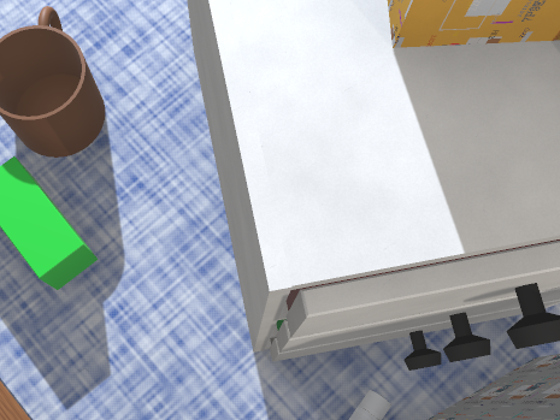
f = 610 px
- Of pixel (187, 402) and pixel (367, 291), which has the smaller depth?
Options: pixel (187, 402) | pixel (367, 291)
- pixel (367, 291)
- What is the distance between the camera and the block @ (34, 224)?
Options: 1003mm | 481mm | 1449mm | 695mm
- 481mm
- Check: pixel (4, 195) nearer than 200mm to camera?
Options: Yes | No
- No
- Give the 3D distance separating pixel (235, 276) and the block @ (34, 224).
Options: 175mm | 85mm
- 175mm
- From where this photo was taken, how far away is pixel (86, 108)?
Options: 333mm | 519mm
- 519mm
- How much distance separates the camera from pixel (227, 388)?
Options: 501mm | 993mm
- 501mm
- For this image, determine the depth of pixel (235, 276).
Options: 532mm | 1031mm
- 532mm
